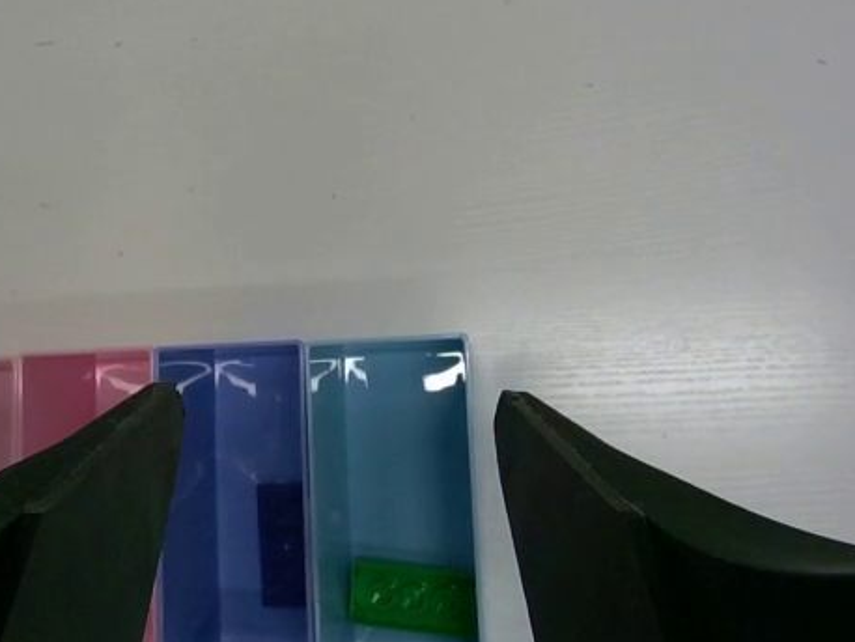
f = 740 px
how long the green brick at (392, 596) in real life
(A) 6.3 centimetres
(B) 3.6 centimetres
(A)
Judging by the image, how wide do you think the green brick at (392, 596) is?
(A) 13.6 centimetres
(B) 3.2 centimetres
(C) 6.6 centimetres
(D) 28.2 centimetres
(B)
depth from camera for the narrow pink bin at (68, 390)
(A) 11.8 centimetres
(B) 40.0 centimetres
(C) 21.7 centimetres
(B)
